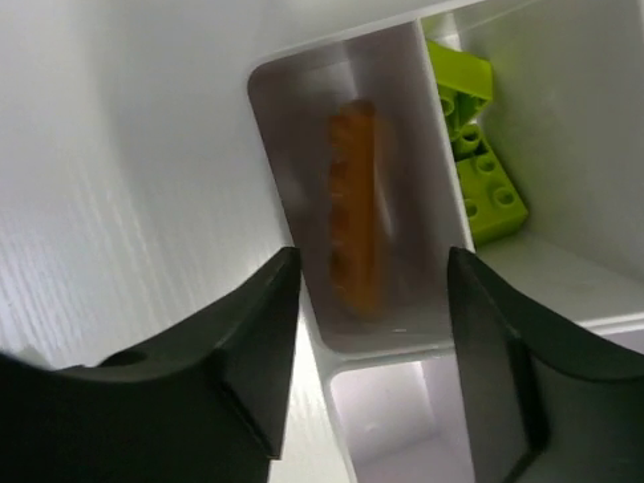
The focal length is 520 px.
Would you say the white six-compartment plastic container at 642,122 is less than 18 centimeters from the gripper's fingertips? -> yes
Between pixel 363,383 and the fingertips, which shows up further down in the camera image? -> pixel 363,383
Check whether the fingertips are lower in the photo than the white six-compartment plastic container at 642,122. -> yes
